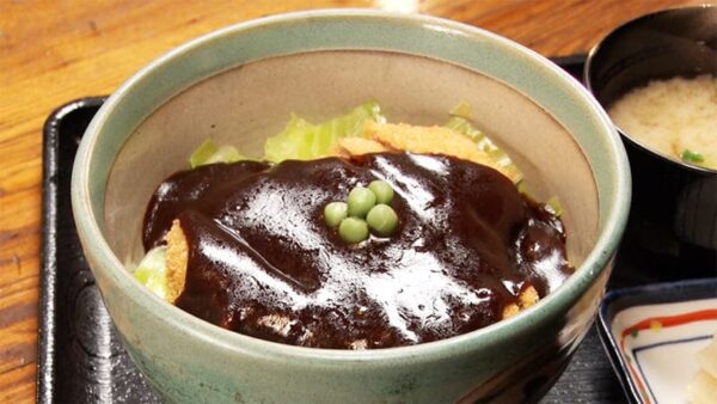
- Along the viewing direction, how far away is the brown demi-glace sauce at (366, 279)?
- 34.9 cm.
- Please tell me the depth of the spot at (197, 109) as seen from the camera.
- 41.3 cm.
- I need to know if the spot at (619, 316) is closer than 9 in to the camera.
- Nope.
